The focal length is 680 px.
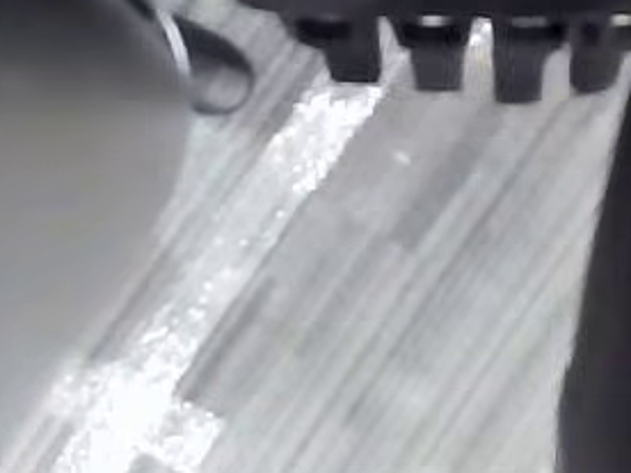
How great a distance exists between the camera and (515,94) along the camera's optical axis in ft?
0.317

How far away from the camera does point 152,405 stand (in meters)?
0.694

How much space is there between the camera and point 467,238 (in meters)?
0.676

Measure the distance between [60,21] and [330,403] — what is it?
0.655m

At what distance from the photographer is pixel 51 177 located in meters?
0.109

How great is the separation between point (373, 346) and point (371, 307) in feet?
0.137

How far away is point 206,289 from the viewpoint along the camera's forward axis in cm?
67.0

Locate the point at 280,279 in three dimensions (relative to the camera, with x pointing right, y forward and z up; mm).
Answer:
(-30, 674, -41)

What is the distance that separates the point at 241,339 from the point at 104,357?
4.54 inches

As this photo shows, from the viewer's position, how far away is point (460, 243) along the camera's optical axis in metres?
0.677

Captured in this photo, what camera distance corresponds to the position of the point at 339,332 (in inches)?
27.38

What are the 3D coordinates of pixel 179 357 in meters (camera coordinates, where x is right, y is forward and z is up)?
(-0.118, 0.685, -0.110)

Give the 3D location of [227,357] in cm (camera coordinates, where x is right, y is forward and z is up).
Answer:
(-7.7, 69.0, -11.3)

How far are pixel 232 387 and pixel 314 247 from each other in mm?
154

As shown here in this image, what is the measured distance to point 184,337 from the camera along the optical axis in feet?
2.232

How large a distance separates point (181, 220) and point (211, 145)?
72mm

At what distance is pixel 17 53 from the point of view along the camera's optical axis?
0.292ft

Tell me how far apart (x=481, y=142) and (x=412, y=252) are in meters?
0.128
